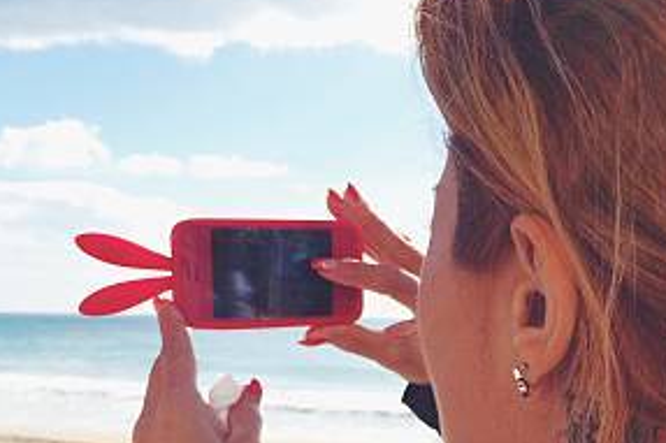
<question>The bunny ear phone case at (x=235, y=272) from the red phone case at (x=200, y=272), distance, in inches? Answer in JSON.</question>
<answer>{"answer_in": 0.9}</answer>
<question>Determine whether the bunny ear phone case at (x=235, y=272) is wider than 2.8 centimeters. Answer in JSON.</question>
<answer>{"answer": true}</answer>
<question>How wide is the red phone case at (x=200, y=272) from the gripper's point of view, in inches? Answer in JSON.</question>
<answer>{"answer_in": 2.8}</answer>
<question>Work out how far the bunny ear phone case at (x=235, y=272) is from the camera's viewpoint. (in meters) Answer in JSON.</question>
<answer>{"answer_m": 1.286}</answer>
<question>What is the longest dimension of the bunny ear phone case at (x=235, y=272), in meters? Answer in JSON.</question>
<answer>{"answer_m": 0.182}</answer>
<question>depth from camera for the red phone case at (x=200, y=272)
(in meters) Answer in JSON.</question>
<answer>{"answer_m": 1.279}</answer>
